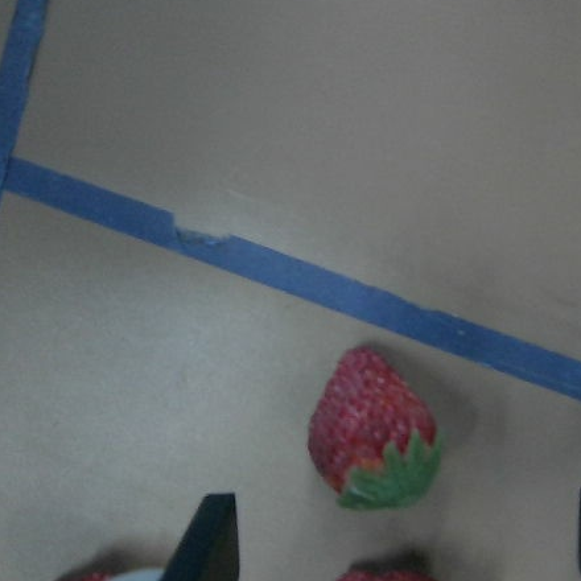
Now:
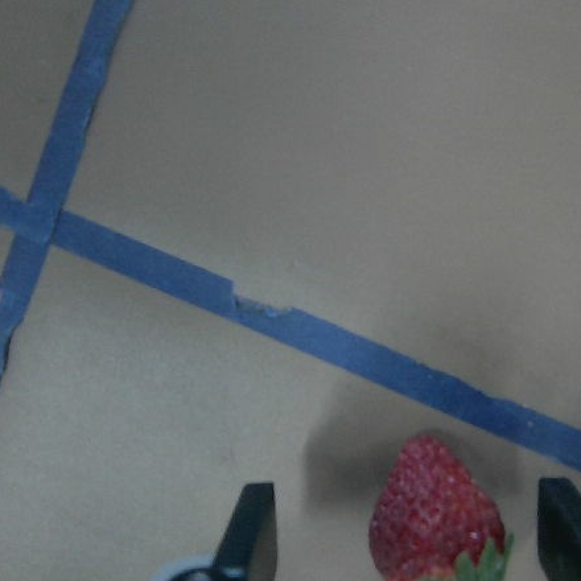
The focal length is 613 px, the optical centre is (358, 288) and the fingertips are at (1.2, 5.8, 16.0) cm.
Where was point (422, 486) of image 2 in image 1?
[353, 387]
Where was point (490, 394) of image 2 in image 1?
[422, 306]
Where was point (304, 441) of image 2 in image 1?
[249, 362]
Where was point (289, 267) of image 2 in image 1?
[226, 197]
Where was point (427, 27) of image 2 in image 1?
out of view
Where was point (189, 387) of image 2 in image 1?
[139, 317]
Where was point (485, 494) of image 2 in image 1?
[415, 394]
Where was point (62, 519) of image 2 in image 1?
[30, 451]
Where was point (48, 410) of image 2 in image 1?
[10, 347]
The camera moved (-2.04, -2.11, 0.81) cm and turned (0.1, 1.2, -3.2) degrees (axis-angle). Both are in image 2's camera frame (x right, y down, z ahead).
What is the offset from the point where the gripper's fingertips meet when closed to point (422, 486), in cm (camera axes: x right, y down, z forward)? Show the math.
In image 1: (353, 387)
Lens distortion: small
Without the rotation = (353, 387) rotated by (-0.1, -1.2, 3.2) degrees = (335, 387)
Shift in y = 387 - 486 = -99 px
Pixels from centre = 387 - 288 = 99 px
Depth = (focal length * move down - pixels from centre * move ahead) / shift = (613 * (-2.11) - 99 * 0.81) / (-99) = (-1293.43 - 80.19) / (-99) = -1373.62 / (-99) = 13.9 cm
Right of the camera = (x - centre x) * depth / focal length = (422 - 358) * 13.9 / 613 = 1.5 cm
Down from the camera = (y - centre y) * depth / focal length = (486 - 288) * 13.9 / 613 = 4.5 cm
Offset = (right, down, depth) - fingertips = (1.5, 4.5, 13.9) - (1.2, 5.8, 16.0) = (0.3, -1.3, -2.1) cm
Is that point where the fingertips would close? maybe
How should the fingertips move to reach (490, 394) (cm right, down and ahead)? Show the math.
In image 1: (422, 306)
Lens distortion: small
Without the rotation = (422, 306) rotated by (-0.1, -1.2, 3.2) degrees = (408, 310)
Shift in y = 310 - 394 = -84 px
Pixels from centre = 310 - 288 = 22 px
Depth = (focal length * move down - pixels from centre * move ahead) / shift = (613 * (-2.11) - 22 * 0.81) / (-84) = (-1293.43 - 17.82) / (-84) = -1311.25 / (-84) = 15.6 cm
Right of the camera = (x - centre x) * depth / focal length = (490 - 358) * 15.6 / 613 = 3.4 cm
Down from the camera = (y - centre y) * depth / focal length = (394 - 288) * 15.6 / 613 = 2.7 cm
Offset = (right, down, depth) - fingertips = (3.4, 2.7, 15.6) - (1.2, 5.8, 16.0) = (2.2, -3.1, -0.4) cm
Is that point where the fingertips would close? no
